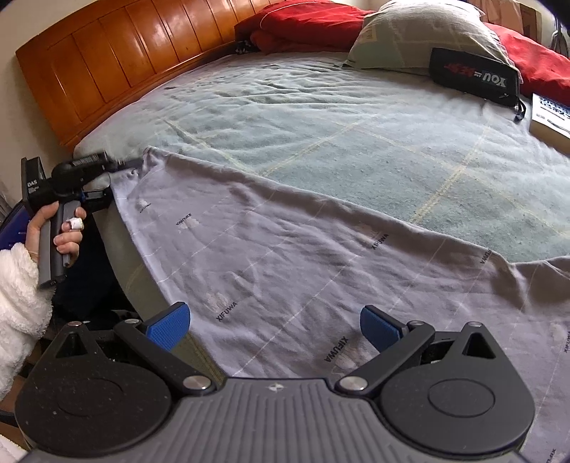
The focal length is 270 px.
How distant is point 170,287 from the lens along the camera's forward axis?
0.21 metres

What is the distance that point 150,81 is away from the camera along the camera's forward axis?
0.89 m

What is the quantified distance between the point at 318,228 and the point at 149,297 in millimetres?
165

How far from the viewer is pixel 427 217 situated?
0.20m

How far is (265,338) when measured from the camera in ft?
0.56

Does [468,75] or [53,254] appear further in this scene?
[468,75]

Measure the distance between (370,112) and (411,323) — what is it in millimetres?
363

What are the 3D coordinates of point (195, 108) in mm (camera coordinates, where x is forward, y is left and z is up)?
(512, 181, 301)

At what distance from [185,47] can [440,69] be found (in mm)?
1058

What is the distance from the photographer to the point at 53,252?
0.809ft

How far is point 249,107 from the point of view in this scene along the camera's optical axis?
0.44 m

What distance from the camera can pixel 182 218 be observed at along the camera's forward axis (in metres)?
0.27

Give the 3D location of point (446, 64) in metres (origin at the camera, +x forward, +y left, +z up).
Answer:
(0.375, -0.359, 0.381)

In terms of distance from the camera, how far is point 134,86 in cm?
85.2

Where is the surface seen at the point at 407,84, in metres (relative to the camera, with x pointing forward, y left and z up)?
(0.424, -0.268, 0.331)

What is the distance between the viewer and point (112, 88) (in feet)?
2.60

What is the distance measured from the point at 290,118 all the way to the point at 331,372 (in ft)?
1.18

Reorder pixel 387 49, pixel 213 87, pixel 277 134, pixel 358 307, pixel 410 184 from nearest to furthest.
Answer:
pixel 358 307, pixel 410 184, pixel 277 134, pixel 387 49, pixel 213 87

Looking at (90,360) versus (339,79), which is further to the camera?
(339,79)

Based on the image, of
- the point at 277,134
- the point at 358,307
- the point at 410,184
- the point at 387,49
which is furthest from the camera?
the point at 387,49

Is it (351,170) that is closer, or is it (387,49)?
(351,170)

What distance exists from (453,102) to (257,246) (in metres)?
0.45

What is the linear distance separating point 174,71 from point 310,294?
47.45 inches
